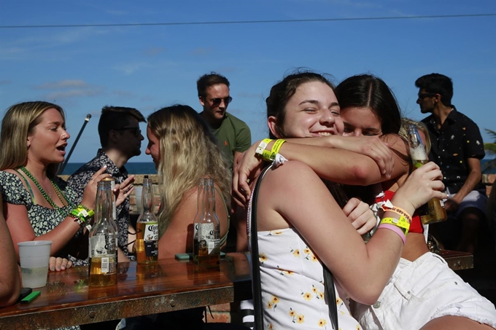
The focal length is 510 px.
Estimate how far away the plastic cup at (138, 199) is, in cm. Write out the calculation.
Edges: (138, 185), (138, 213)
True span ≈ 23.7 cm
Span in the image = 213 − 185 = 28 px
Distance = focal length × true span ÷ span in the image = 510 × 23.7 ÷ 28 = 431.7 cm
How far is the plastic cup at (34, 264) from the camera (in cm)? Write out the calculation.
Edges: (34, 240), (34, 288)
True span ≈ 21.0 cm
Span in the image = 288 − 240 = 48 px
Distance = focal length × true span ÷ span in the image = 510 × 21.0 ÷ 48 = 223.1 cm
